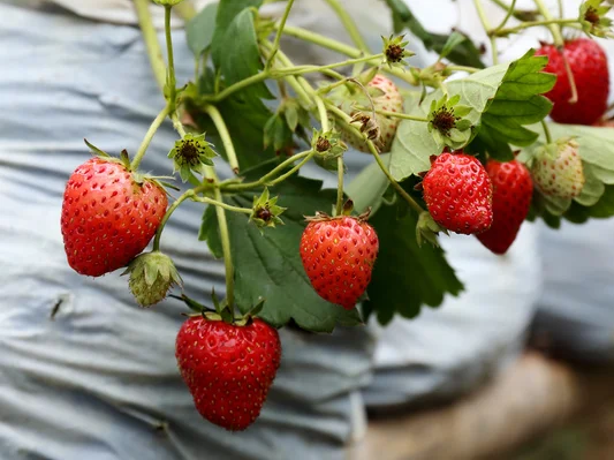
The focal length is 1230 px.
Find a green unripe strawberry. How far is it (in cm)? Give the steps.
Location: (559, 170)
Endpoints: (558, 141), (562, 197)
Size in pixels = √((562 - 558)² + (197 - 141)²) = 56 px
Real size ≈ 1.9 cm
Depth = focal length × real size / size in pixels = 1230 × 1.9 / 56 = 41.7 cm
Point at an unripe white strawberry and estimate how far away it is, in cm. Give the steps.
Location: (381, 121)
Endpoints: (365, 151), (391, 81)
Size in pixels = √((391 - 365)² + (151 - 81)²) = 75 px
Real size ≈ 2.5 cm
Depth = focal length × real size / size in pixels = 1230 × 2.5 / 75 = 41.0 cm
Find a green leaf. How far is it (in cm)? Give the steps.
Location: (278, 258)
Endpoints: (249, 178), (305, 329)
Size in pixels = √((305 - 249)² + (329 - 178)²) = 161 px
Real size ≈ 5.5 cm
Depth = focal length × real size / size in pixels = 1230 × 5.5 / 161 = 42.0 cm
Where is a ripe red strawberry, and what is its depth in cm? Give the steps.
Location: (108, 216)
Endpoints: (83, 273), (128, 171)
Size in pixels = √((128 - 83)² + (273 - 171)²) = 111 px
Real size ≈ 3.4 cm
Depth = focal length × real size / size in pixels = 1230 × 3.4 / 111 = 37.7 cm
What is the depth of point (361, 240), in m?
0.38
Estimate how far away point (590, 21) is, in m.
0.41
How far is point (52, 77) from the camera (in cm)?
49.1
